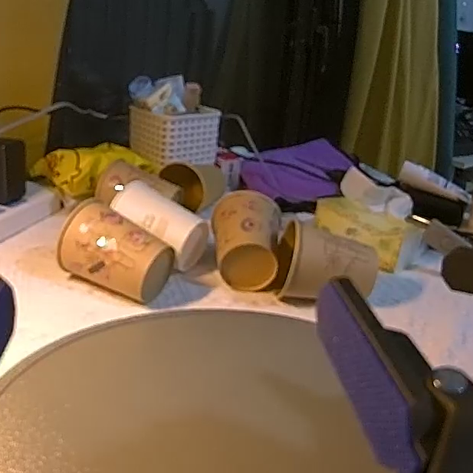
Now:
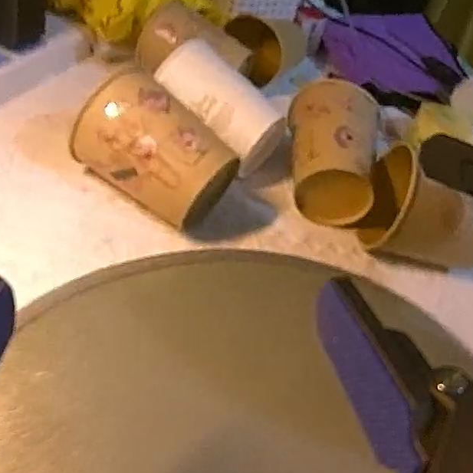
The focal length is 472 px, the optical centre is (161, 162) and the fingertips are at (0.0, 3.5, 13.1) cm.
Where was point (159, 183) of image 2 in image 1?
[121, 267]
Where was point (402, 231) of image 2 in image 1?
[298, 279]
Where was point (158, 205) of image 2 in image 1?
[122, 287]
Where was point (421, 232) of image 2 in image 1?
[314, 274]
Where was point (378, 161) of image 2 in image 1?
[279, 241]
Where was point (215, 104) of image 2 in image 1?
[154, 220]
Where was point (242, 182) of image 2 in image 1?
[182, 274]
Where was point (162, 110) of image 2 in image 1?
[118, 222]
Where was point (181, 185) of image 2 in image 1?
[135, 266]
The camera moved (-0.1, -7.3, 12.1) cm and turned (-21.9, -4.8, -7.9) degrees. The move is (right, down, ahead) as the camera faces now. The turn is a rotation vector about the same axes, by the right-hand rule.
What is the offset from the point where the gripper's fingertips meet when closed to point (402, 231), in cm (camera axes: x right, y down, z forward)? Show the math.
Match in image 1: (298, 279)
Lens distortion: noticeable, but triangulation still works here
Without the rotation = (298, 279) rotated by (21.9, 4.8, 7.9) degrees = (333, 117)
Disparity in y = 117 - 231 = -114 px
Pixels from centre = 117 - 162 = -45 px
Depth = (focal length * move down - pixels from centre * move ahead) / disparity = (472 * (-7.3) - (-45) * 12.1) / (-114) = (-3445.6 - (-544.5)) / (-114) = -2901.1 / (-114) = 25.4 cm
Right of the camera ~ 14.4 cm
Down from the camera ~ 4.1 cm
From the fingertips = (right, down, depth) - fingertips = (14.4, 4.1, 25.4) - (0.0, 3.5, 13.1) = (14.4, 0.6, 12.3) cm
Between the fingers? no
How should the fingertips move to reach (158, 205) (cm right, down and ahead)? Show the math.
Match in image 1: (122, 287)
Lens distortion: small
Without the rotation = (122, 287) rotated by (21.9, 4.8, 7.9) degrees = (158, 100)
Disparity in y = 100 - 205 = -105 px
Pixels from centre = 100 - 162 = -62 px
Depth = (focal length * move down - pixels from centre * move ahead) / disparity = (472 * (-7.3) - (-62) * 12.1) / (-105) = (-3445.6 - (-750.2)) / (-105) = -2695.4 / (-105) = 25.7 cm
Right of the camera = (x - centre x) * depth / focal length = (158 - 161) * 25.7 / 472 = -0.2 cm
Down from the camera = (y - centre y) * depth / focal length = (205 - 162) * 25.7 / 472 = 2.3 cm
From the fingertips = (right, down, depth) - fingertips = (-0.2, 2.3, 25.7) - (0.0, 3.5, 13.1) = (-0.2, -1.2, 12.6) cm
Between the fingers? no
